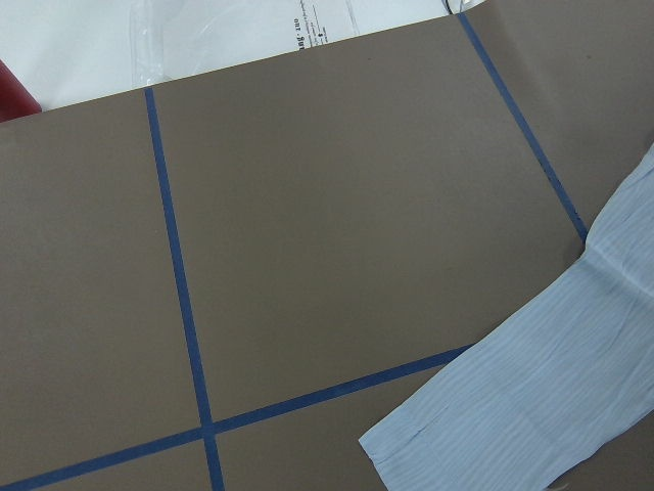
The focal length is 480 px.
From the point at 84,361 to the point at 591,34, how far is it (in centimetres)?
68.4

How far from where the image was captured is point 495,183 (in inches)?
20.03

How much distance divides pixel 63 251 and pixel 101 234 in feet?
0.13

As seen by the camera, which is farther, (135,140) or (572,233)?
(135,140)

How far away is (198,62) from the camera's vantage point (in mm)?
703

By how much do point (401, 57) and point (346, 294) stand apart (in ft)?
1.01

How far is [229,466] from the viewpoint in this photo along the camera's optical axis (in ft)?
1.33

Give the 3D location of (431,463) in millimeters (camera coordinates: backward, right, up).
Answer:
(-403, 88, -183)

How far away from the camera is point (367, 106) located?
1.813 feet

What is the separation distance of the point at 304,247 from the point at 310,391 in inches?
5.59

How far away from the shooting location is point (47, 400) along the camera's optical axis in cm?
43.2

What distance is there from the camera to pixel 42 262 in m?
0.48

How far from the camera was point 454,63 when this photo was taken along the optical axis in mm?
575

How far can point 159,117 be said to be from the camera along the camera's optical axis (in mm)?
554

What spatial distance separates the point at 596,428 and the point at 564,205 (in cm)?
21.9

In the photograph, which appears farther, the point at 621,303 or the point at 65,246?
the point at 65,246

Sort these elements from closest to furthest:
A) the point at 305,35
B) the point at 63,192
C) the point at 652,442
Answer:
the point at 652,442 < the point at 63,192 < the point at 305,35

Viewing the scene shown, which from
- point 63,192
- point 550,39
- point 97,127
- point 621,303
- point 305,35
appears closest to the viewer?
point 621,303

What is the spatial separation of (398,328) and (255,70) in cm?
35.5

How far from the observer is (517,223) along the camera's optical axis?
0.49 m

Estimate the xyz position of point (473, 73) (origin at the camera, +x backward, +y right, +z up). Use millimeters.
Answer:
(-568, 175, 209)

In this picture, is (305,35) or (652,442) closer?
(652,442)

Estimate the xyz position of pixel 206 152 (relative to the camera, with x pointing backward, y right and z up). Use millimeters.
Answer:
(-533, -135, 107)
